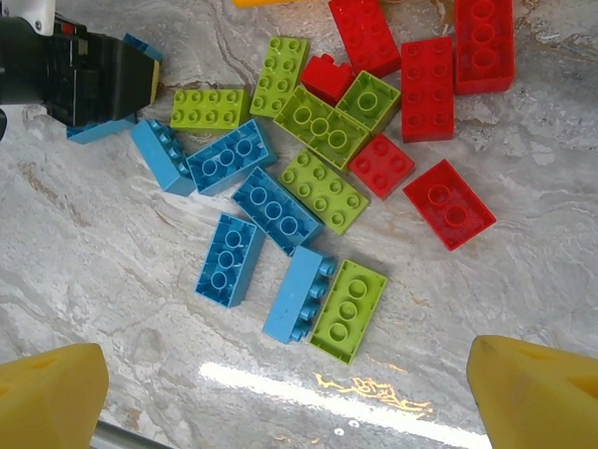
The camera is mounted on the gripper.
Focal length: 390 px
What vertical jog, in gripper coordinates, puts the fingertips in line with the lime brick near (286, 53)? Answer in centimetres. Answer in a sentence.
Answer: The gripper's vertical error to the lime brick near (286, 53), expressed in its own frame, is 6 cm up.
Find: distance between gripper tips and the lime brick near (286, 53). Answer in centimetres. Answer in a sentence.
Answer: The gap between the jaw tips and the lime brick near (286, 53) is about 26 cm.
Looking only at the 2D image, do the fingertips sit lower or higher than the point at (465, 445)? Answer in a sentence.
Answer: In the 2D image, the fingertips appear higher than the point at (465, 445).
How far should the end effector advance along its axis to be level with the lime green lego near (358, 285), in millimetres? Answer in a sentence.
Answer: Depth-wise, along the approach, the lime green lego near (358, 285) lies in front of the fingers by 146 mm.
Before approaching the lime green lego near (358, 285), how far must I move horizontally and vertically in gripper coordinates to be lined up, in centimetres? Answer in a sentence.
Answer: The in-plane displacement from the gripper axis to the lime green lego near (358, 285) amounts to 5 cm to the right and 9 cm down.
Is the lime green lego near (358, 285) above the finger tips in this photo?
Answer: Yes.
